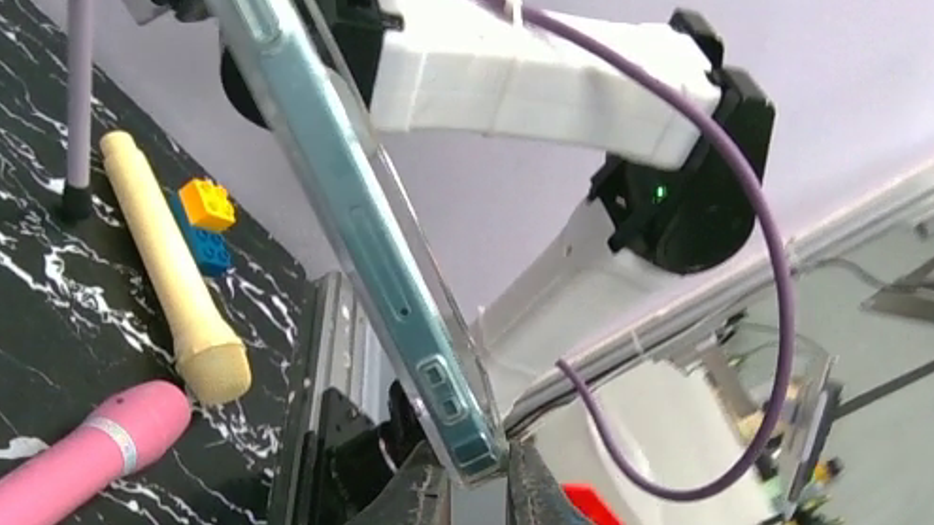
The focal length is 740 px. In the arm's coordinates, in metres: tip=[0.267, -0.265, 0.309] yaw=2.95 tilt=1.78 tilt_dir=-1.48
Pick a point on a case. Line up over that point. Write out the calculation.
Case: pixel (376, 270)
Spot straight below the gripper: below the picture
Gap right in the picture ≈ -0.043 m
Gap up in the picture ≈ -0.005 m, ignoring height (the point only appears above the landing spot because of the viewpoint)
Picture right, in the arm's axes = (cos(yaw), sin(yaw)) = (cos(2.95), sin(2.95)) = (-0.982, 0.190)
Picture up, in the arm's axes = (-sin(yaw), cos(yaw)) = (-0.190, -0.982)
Move = gap right × picture right + gap up × picture up = -0.043 × (-0.982, 0.190) + (-0.005) × (-0.190, -0.982) = (0.043, -0.003) m
New position = tip + move = (0.267, -0.265) + (0.043, -0.003) = (0.310, -0.268) m
Distance to move = √(0.043² + (-0.003)²) = 0.043 m
Lined up before moving (within 0.02 m)? 0.043 ≥ 0.02, so no
